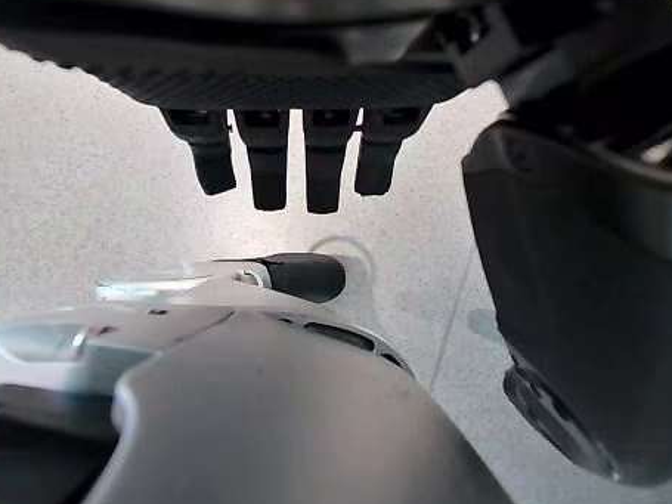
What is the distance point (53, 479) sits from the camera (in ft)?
0.232

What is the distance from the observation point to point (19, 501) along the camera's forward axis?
2.57 inches

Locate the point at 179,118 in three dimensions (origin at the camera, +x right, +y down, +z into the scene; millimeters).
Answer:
(-36, -31, 100)

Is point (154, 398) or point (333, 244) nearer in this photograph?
point (154, 398)

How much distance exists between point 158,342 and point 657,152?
0.294ft

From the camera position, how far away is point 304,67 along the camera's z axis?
0.204 feet

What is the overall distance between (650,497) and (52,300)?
33.15 inches

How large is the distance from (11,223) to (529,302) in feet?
2.268

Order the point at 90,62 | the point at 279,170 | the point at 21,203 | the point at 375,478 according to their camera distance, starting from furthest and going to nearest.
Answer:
the point at 21,203, the point at 279,170, the point at 375,478, the point at 90,62

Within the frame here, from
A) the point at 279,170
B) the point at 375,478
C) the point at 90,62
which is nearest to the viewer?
the point at 90,62

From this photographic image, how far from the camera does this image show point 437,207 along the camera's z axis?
60.6 centimetres

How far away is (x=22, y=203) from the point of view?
57.8cm

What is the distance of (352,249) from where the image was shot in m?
0.589

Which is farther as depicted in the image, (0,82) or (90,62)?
(0,82)

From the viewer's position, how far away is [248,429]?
2.45 inches

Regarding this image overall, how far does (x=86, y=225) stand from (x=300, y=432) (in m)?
0.616

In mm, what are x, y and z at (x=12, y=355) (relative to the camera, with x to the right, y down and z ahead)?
(-66, 21, 87)

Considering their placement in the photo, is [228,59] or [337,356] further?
[337,356]

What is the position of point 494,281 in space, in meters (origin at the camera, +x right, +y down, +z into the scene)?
(0.024, 0.004, 0.069)

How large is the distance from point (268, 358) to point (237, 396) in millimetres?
11

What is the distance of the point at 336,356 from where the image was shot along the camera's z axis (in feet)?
0.272

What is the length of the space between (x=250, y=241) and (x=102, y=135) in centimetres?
25.0

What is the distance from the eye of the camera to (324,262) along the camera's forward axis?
0.562m
